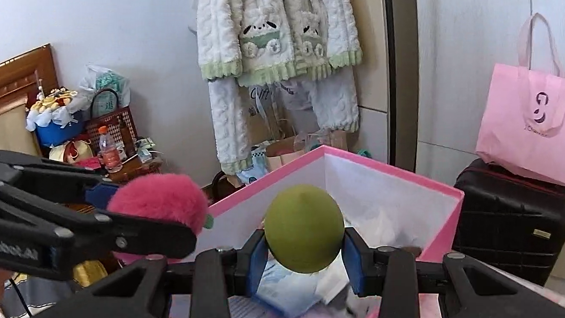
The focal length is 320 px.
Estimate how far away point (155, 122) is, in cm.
138.4
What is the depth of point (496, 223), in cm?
69.6
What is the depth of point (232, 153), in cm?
105.3
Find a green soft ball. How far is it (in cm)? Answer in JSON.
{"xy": [304, 219], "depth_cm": 12.7}
